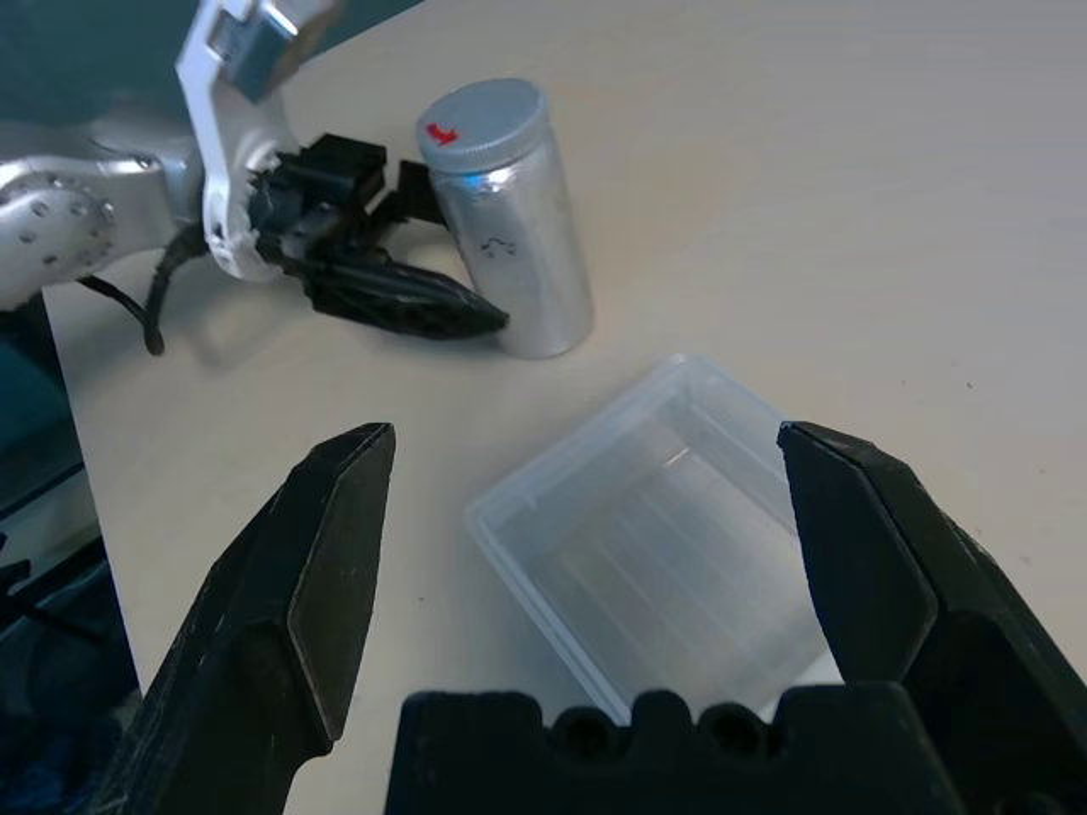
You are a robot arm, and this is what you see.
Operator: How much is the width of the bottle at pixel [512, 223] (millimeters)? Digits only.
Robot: 47
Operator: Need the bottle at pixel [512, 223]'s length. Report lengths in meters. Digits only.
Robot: 0.118
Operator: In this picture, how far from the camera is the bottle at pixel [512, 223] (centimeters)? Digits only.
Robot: 25.6
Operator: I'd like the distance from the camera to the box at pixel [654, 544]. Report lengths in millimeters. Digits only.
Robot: 241
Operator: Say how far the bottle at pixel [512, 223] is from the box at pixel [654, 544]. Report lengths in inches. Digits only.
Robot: 5.2
